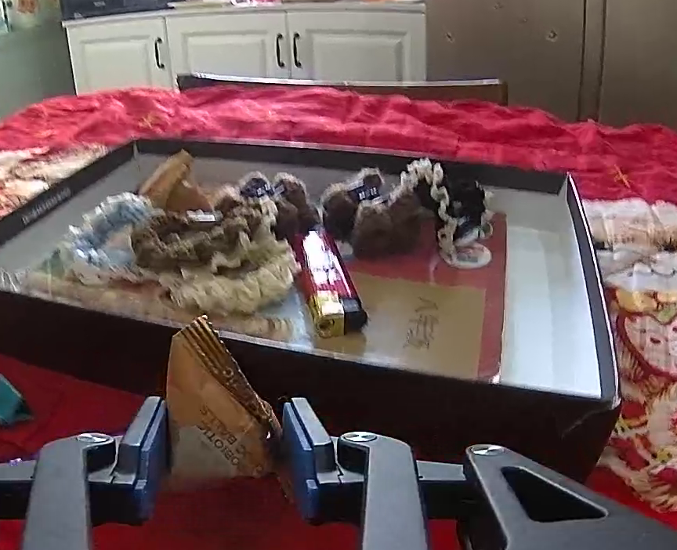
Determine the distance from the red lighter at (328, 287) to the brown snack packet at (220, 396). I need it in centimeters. about 14.9 cm
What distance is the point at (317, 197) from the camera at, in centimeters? about 39.8 cm
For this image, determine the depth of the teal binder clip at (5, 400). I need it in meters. about 0.219 m
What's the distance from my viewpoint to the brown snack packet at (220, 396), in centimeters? about 13.5 cm
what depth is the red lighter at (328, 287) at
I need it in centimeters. about 28.1 cm
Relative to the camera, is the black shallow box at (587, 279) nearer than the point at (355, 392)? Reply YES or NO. NO
